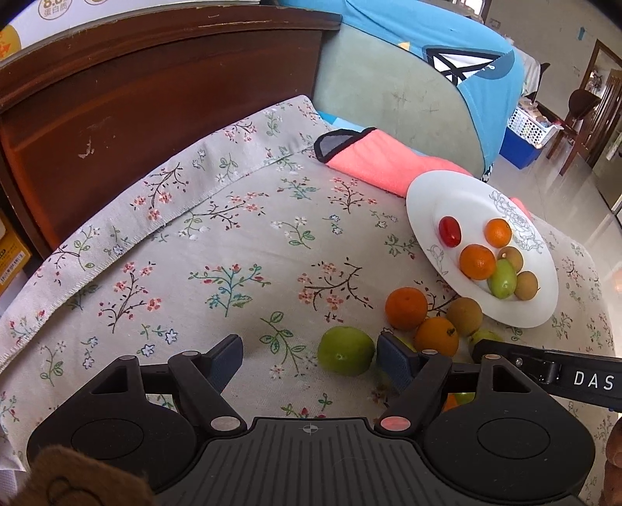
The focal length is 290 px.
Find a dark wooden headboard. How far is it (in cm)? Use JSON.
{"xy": [136, 97], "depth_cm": 17.2}
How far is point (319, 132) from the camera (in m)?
0.375
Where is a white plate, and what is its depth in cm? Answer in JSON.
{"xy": [432, 206], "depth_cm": 27.1}
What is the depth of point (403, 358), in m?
0.108
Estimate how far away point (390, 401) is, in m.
0.161
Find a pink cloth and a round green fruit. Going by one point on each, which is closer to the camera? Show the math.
Pink cloth: pixel (373, 164), depth ≈ 29.2 cm
Round green fruit: pixel (346, 356), depth ≈ 15.1 cm
Compare the depths: 15.1 < 29.2
Closer to the camera: round green fruit
